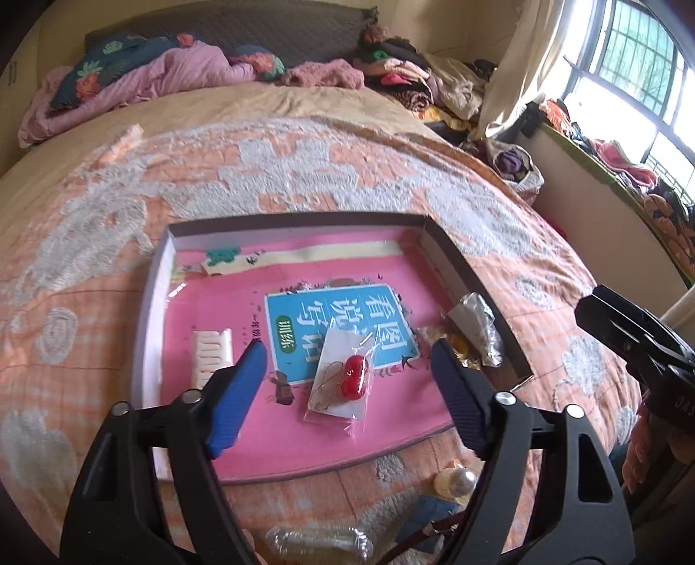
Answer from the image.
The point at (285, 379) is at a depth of 7in.
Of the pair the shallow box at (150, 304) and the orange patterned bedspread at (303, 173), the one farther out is the orange patterned bedspread.
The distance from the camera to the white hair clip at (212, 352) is 6in.
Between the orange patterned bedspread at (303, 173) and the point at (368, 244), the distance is 7in.
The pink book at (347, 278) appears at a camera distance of 10in.
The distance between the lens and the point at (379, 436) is 7in.
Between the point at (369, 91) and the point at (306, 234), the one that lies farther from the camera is the point at (369, 91).
